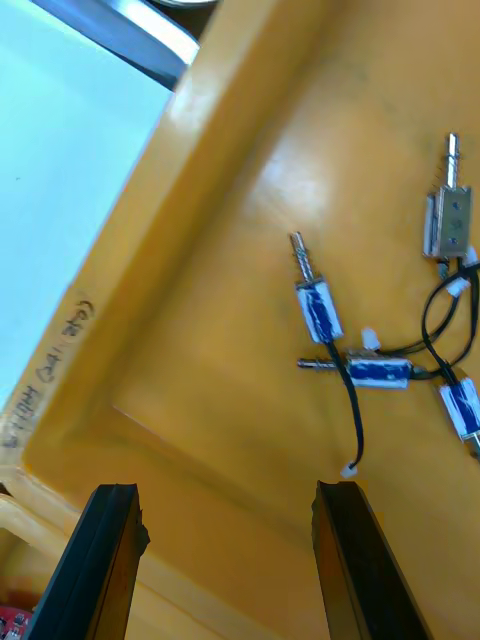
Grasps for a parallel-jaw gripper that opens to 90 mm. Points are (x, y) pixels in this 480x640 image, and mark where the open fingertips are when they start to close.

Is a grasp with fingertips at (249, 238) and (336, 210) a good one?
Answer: No

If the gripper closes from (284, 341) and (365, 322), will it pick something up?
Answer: Yes

